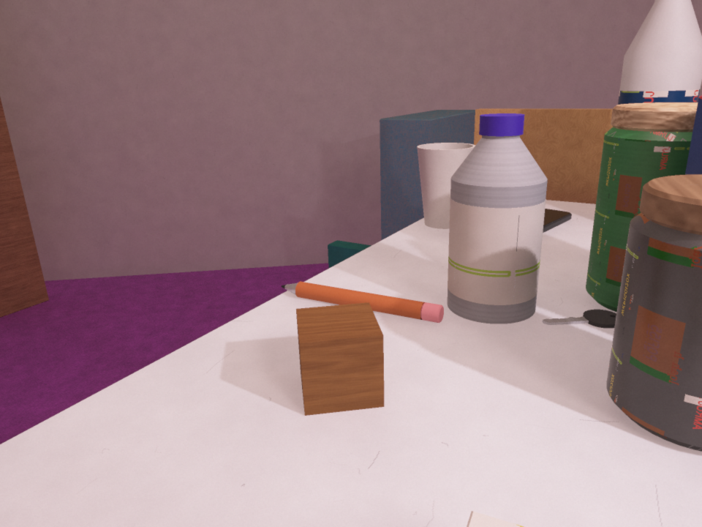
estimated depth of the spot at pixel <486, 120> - 360 millimetres
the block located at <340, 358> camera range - 277 millimetres
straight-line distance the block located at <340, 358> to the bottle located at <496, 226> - 153 millimetres
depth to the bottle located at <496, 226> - 359 millimetres
